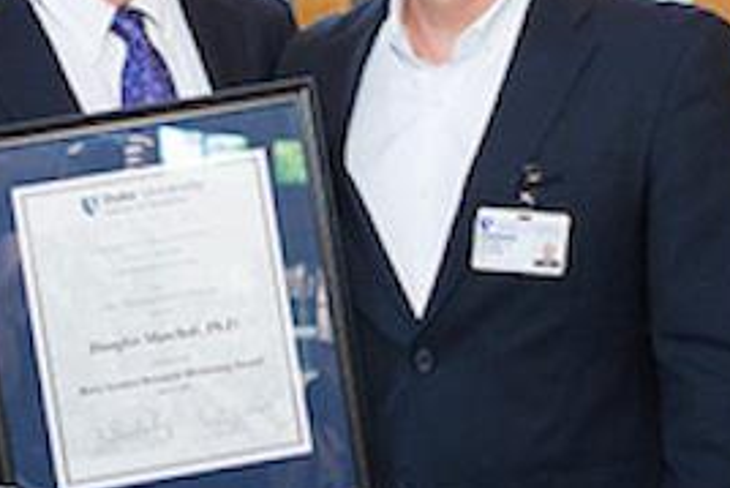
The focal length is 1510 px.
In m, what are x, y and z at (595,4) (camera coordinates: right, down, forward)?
(0.22, -0.23, 1.48)

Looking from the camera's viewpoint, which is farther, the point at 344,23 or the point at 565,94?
the point at 344,23

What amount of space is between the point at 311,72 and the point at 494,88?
0.77ft

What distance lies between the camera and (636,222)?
1406 mm

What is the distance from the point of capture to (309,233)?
144 centimetres

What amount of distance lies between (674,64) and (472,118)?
0.70ft

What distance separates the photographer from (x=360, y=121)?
61.3 inches

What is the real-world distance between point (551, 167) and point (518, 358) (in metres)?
0.18

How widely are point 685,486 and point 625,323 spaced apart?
0.16 m

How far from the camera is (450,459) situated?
146 centimetres

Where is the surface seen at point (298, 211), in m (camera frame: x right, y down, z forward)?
(-0.06, -0.03, 1.43)

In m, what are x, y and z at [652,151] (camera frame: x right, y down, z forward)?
(0.26, -0.08, 1.38)

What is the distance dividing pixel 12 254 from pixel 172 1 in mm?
428

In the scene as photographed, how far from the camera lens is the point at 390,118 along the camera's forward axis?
5.03 feet

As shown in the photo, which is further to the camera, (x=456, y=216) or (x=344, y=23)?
(x=344, y=23)

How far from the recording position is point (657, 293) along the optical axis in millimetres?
1389

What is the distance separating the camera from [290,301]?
1.45 meters

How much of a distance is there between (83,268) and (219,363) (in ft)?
0.52

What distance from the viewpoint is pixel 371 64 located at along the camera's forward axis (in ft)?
5.23

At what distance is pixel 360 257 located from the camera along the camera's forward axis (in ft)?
4.85
